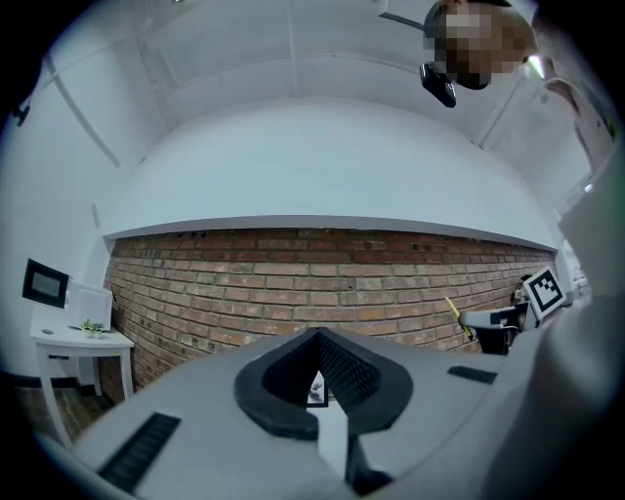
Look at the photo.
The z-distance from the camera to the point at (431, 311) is fifty-two centimetres.
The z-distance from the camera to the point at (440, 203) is fifty-six centimetres.
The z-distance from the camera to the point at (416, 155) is seventy centimetres.
